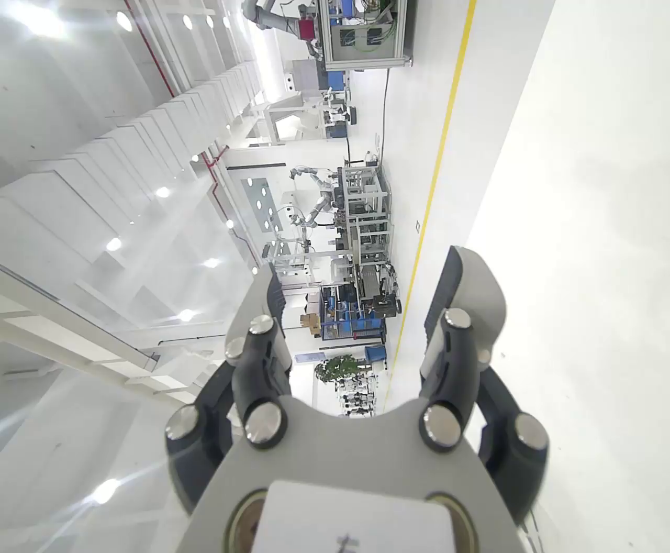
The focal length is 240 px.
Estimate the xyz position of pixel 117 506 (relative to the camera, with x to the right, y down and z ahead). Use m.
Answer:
(-3.955, 4.116, 3.812)

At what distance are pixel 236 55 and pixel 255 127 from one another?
64.01 inches

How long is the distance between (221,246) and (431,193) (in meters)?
6.144

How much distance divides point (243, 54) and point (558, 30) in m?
8.289

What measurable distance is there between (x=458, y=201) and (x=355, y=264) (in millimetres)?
3108

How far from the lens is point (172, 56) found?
14.777 ft

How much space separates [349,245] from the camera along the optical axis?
15.538 feet

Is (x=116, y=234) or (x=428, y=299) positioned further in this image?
(x=116, y=234)

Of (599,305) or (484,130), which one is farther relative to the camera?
(484,130)

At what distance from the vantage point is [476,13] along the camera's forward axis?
148.0 centimetres

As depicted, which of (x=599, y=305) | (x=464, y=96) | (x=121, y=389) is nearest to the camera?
(x=599, y=305)

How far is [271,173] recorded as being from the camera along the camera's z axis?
21.270 ft

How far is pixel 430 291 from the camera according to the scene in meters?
2.665

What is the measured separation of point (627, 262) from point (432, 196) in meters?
2.360

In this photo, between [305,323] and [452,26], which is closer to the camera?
[452,26]

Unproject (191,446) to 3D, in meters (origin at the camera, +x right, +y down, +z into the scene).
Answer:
(-0.046, 0.052, 0.065)

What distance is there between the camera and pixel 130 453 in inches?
163.34

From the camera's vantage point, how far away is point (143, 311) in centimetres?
460.0

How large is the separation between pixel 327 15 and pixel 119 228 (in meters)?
4.685

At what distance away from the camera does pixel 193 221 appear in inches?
220.14

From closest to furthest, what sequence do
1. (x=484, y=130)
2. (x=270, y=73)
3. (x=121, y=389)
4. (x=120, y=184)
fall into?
(x=484, y=130), (x=120, y=184), (x=121, y=389), (x=270, y=73)

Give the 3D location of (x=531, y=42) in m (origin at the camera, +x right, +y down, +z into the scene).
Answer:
(0.840, -1.031, 1.113)

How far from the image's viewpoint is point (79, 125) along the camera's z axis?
3.580 m
